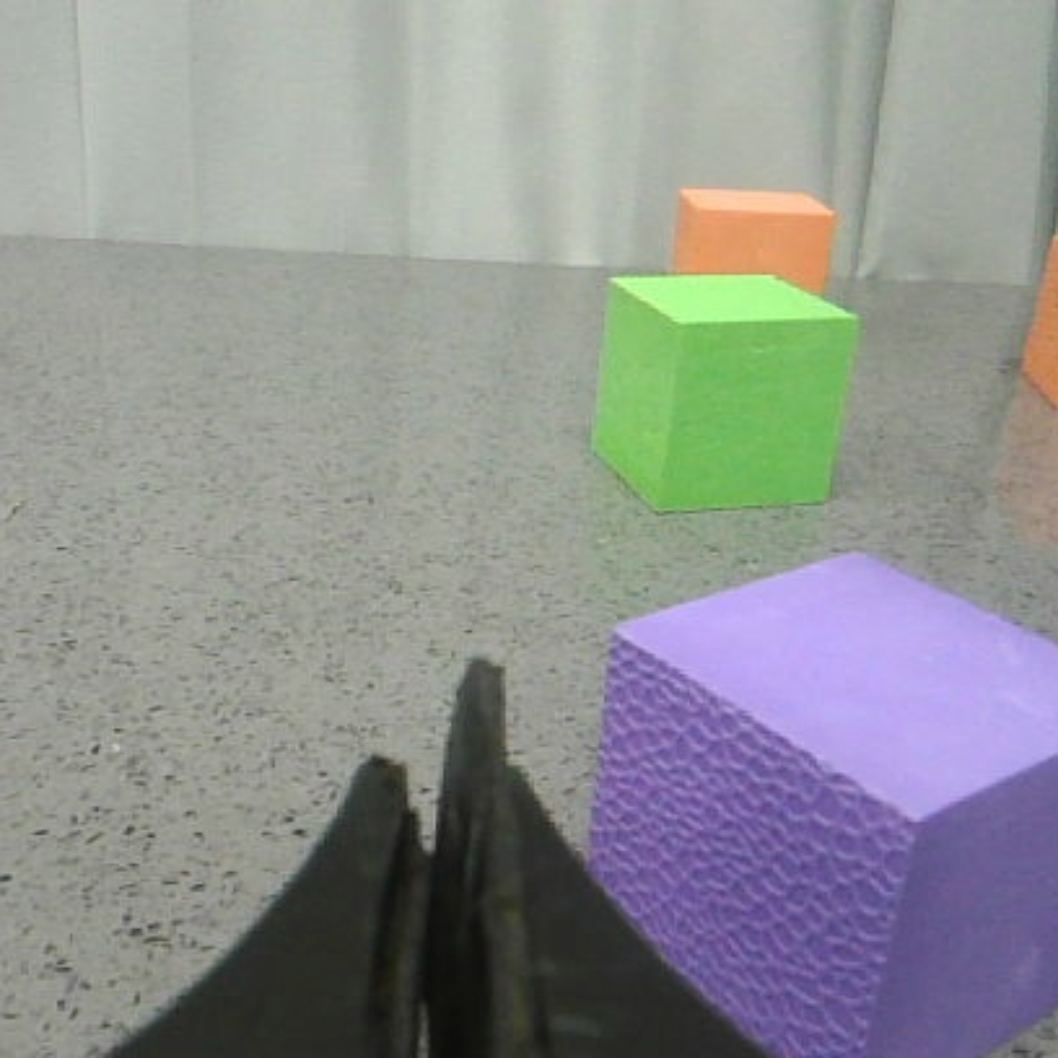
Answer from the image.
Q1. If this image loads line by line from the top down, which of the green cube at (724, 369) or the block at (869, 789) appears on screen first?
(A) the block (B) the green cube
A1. B

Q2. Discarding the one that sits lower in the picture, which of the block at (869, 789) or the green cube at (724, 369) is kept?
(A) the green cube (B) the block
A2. A

